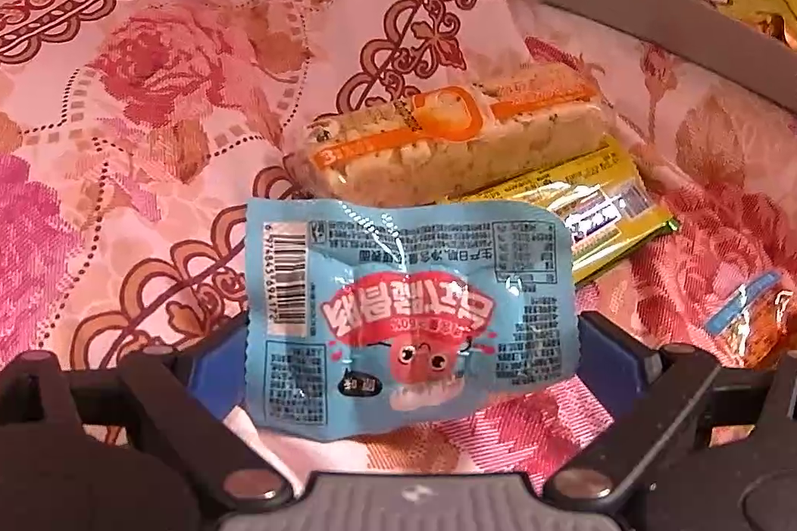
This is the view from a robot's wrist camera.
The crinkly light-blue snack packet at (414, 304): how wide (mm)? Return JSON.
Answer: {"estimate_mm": 58}
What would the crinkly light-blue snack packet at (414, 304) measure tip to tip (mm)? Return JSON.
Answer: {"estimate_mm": 85}
